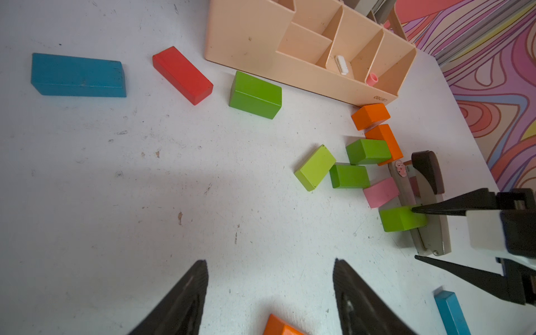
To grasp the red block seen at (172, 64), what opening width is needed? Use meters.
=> approximately 0.031 meters
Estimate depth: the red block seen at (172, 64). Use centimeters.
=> approximately 20.4 centimeters
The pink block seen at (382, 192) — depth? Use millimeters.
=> approximately 279 millimeters
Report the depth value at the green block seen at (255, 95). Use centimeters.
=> approximately 21.9 centimeters
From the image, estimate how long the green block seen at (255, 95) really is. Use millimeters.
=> approximately 61 millimeters
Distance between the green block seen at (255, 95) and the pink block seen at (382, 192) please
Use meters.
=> approximately 0.225 meters
